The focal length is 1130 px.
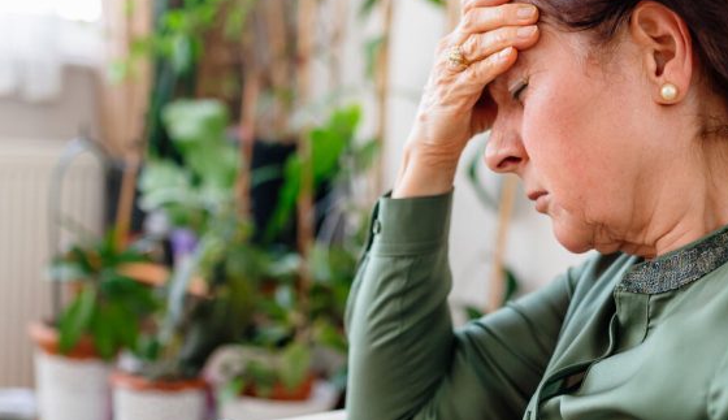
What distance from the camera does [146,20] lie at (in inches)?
115

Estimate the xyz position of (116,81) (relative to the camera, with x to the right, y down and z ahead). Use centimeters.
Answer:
(-59, -31, 275)

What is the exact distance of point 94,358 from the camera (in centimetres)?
241

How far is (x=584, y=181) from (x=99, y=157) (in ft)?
7.16

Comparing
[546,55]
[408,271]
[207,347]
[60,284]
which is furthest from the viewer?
[60,284]

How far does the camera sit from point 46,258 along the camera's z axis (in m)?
2.86

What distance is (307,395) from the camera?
2.23 m

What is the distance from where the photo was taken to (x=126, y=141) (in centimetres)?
298

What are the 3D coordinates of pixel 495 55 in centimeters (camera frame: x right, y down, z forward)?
(11, -13, 95)

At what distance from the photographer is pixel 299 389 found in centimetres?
221

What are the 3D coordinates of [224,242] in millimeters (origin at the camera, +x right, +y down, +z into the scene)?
(-286, 67, 2333)

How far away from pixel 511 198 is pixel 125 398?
2.80 ft

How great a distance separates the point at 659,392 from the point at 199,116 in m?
1.79

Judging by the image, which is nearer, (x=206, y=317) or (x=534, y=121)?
(x=534, y=121)

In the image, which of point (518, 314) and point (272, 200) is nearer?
point (518, 314)

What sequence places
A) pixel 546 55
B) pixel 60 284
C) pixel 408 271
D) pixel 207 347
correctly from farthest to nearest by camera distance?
pixel 60 284 > pixel 207 347 > pixel 408 271 > pixel 546 55

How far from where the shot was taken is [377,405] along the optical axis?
1157mm

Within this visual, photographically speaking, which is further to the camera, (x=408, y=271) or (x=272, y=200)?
(x=272, y=200)

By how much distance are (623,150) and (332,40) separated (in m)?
1.97

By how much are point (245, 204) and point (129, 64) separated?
46cm

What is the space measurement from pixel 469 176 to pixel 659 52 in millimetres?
1316

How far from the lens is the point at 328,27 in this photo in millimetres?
2939

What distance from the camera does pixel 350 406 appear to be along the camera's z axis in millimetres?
1184
